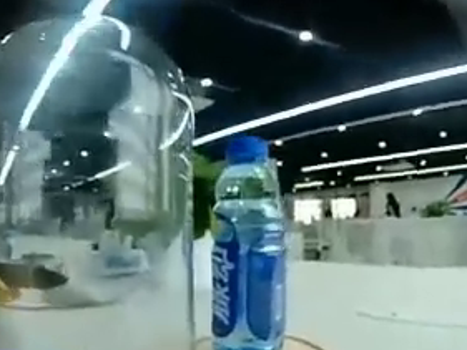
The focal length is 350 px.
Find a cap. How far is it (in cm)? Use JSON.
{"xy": [241, 148], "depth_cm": 32.3}
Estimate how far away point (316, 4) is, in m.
2.662
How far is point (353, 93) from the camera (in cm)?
386.7
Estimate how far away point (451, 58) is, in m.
2.941
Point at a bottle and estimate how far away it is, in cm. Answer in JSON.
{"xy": [250, 218], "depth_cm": 30.1}
